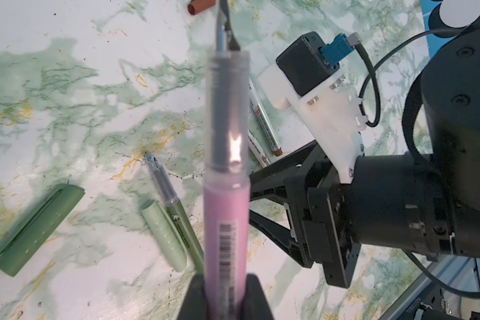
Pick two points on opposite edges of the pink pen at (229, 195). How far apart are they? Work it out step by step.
Real size: about 1.1 cm
Edges: (204, 195), (249, 195)
Apparent size = 249 - 204 = 45 px
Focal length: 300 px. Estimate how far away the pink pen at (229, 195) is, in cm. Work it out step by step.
Depth = focal length * real size / apparent size = 300 * 1.1 / 45 = 7.3 cm
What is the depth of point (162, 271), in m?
0.239
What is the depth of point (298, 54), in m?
0.192
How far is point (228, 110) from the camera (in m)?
0.067
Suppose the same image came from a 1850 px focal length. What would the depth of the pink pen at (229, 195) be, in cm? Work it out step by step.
Depth = focal length * real size / apparent size = 1850 * 1.1 / 45 = 45.2 cm
